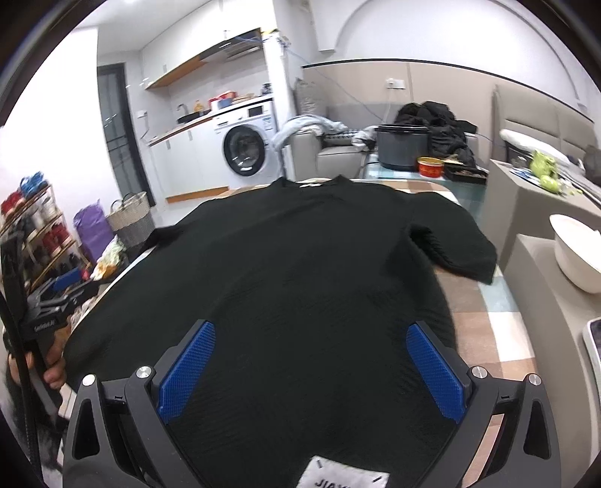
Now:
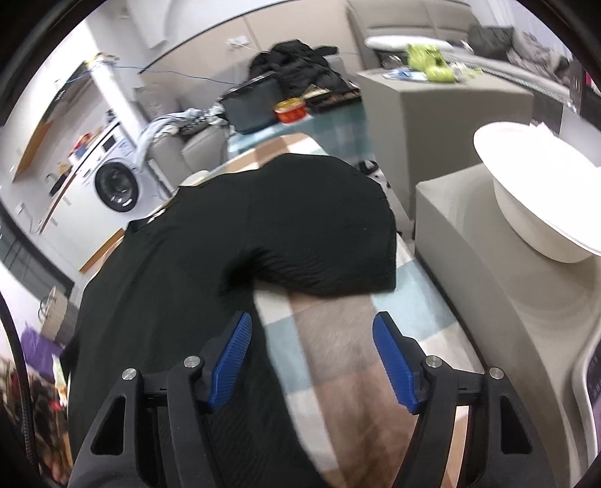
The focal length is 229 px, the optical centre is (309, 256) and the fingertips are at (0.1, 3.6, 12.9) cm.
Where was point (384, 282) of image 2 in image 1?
[486, 278]
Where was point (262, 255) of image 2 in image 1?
[427, 233]
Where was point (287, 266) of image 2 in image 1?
[439, 245]
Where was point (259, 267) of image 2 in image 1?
[423, 239]
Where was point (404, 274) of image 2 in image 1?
[497, 280]
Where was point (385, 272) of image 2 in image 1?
[487, 274]
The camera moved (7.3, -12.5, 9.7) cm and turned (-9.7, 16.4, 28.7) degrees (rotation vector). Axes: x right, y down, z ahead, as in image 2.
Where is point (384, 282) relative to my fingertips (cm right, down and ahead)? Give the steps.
In image 1: (486, 278)
Lens distortion: too large to triangulate
Estimated depth ≈ 16.4 cm
Right of the camera ≈ 5.6 cm
Down from the camera ≈ 2.0 cm
From the fingertips = (right, down, depth) - fingertips = (5.6, 2.0, 16.4) - (0.1, 3.6, 12.9) = (5.5, -1.6, 3.5) cm
Between the fingers? no
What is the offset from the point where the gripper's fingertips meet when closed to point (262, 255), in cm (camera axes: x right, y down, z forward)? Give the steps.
In image 1: (427, 233)
Lens distortion: too large to triangulate
Estimated depth ≈ 18.9 cm
Right of the camera = (x - centre x) * depth / focal length = (262 - 309) * 18.9 / 229 = -3.9 cm
Down from the camera = (y - centre y) * depth / focal length = (255 - 256) * 18.9 / 229 = -0.1 cm
From the fingertips = (right, down, depth) - fingertips = (-3.9, -0.1, 18.9) - (0.1, 3.6, 12.9) = (-4.0, -3.7, 6.0) cm
Between the fingers? no
